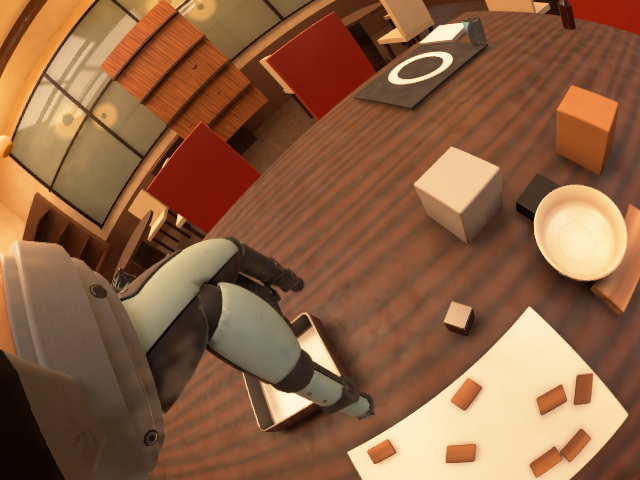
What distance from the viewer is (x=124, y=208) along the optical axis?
12.380 ft

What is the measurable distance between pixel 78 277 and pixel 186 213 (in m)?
1.428

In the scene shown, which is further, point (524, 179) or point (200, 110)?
point (200, 110)

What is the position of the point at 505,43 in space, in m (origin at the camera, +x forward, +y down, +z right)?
(0.422, -0.535, 0.505)

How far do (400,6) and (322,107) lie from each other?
4.366 feet

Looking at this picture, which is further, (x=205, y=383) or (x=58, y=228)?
(x=58, y=228)

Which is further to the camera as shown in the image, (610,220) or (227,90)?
(227,90)

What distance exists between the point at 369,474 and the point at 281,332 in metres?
0.265

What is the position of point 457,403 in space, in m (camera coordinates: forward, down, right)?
(0.193, 0.162, 0.136)

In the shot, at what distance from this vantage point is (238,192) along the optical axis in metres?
1.343

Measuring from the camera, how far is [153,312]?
52mm

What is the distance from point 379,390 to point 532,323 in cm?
18.6

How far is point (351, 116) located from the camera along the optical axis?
638mm

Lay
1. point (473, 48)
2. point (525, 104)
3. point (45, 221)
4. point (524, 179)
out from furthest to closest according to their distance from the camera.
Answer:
point (45, 221), point (473, 48), point (525, 104), point (524, 179)

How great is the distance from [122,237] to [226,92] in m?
3.434

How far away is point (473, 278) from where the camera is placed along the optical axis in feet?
0.863

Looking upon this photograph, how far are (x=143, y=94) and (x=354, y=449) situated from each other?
3.855 metres

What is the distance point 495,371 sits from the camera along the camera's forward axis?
7.47 inches

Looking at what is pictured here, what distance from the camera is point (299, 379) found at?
81mm

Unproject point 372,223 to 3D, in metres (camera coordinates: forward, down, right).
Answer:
(0.403, -0.026, 0.084)

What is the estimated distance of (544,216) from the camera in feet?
0.712

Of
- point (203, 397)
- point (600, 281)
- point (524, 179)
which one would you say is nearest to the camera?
point (600, 281)

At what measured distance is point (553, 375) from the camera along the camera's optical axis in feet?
0.485
